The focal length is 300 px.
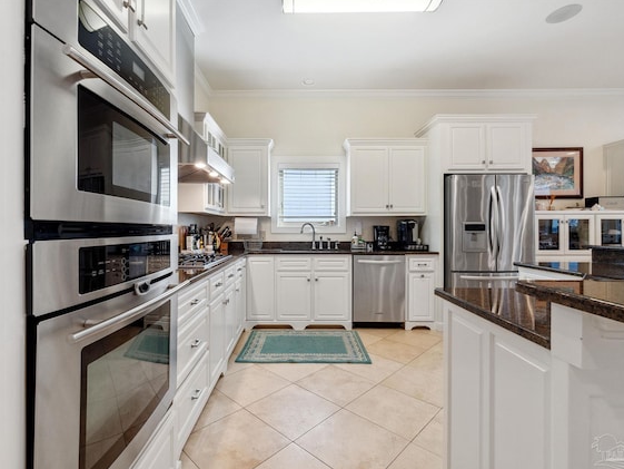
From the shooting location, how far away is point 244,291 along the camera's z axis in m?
3.38

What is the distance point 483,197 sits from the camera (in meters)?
3.38

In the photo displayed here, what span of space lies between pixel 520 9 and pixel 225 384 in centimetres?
390

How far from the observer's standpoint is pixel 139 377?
971mm

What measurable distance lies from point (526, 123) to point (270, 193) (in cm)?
316

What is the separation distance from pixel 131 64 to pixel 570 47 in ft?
13.7

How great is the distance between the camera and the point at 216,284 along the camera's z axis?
2.09 m

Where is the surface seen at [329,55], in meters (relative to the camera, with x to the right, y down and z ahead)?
(0.18, -1.90, 3.16)

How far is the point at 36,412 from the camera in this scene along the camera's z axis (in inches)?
22.7

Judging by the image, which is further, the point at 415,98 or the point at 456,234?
the point at 415,98

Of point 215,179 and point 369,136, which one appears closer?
point 215,179

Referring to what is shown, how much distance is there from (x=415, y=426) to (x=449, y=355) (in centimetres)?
89

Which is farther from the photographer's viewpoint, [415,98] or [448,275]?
[415,98]

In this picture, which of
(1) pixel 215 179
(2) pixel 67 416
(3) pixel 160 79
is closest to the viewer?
(2) pixel 67 416

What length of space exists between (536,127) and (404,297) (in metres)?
3.07

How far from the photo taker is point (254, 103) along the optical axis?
403cm

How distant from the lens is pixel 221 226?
3.91 metres

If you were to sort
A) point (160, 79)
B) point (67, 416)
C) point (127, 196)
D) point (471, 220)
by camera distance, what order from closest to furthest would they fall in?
1. point (67, 416)
2. point (127, 196)
3. point (160, 79)
4. point (471, 220)

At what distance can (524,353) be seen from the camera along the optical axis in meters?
0.87

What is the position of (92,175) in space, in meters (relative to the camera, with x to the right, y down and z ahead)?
(-0.56, -0.15, 0.73)

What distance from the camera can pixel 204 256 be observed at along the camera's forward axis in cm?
236

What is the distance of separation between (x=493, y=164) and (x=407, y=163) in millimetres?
930

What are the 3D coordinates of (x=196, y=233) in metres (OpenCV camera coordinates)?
(-1.27, -0.01, 3.16)
